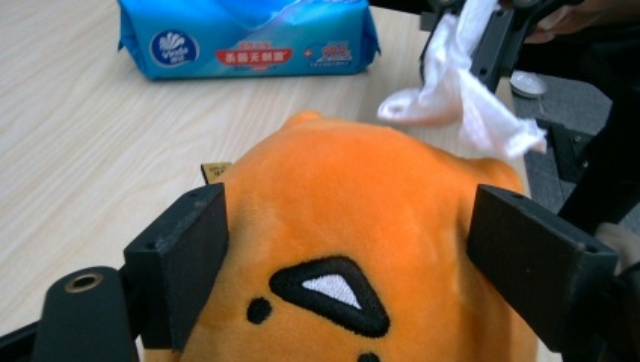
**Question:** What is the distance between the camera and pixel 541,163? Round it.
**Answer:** 118 centimetres

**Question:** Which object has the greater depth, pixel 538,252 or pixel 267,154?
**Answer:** Pixel 267,154

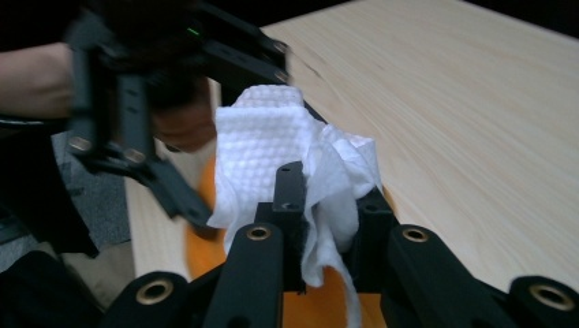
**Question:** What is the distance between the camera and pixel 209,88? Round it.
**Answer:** 19 centimetres

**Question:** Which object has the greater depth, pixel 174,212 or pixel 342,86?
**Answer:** Pixel 342,86

